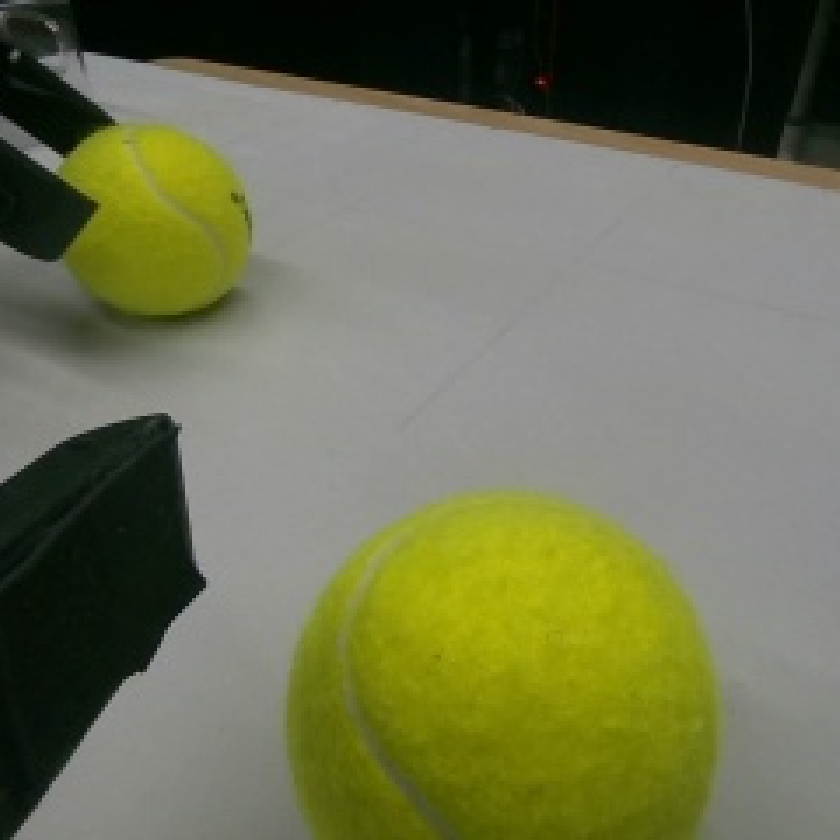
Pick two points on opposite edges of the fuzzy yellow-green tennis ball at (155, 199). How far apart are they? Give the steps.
Actual size ≈ 6.0 cm
Opposite edges: (155, 127), (155, 313)
Size in pixels = 313 - 127 = 186 px
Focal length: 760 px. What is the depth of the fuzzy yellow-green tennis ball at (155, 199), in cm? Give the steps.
Depth = focal length × actual size / size in pixels = 760 × 6.0 / 186 = 24.5 cm
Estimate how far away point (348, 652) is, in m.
0.10
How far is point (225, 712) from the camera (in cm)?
15.4
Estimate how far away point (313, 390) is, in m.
0.24
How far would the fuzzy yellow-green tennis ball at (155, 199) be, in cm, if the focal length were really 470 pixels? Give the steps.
Depth = focal length × actual size / size in pixels = 470 × 6.0 / 186 = 15.2 cm
